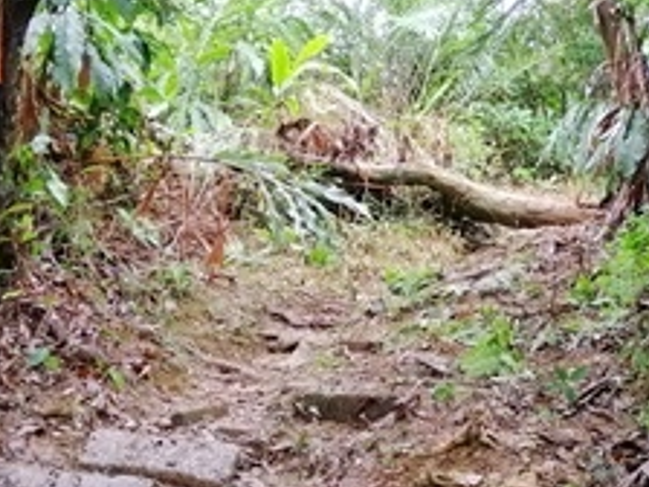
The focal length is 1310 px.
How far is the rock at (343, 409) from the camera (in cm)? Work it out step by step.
Opposite edges: (292, 407), (406, 407)
Actual size ≈ 35.3 cm
Size in the image = 406 - 292 = 114 px
Distance from the camera = focal length * actual size / size in the image = 1310 * 35.3 / 114 = 405.6 cm
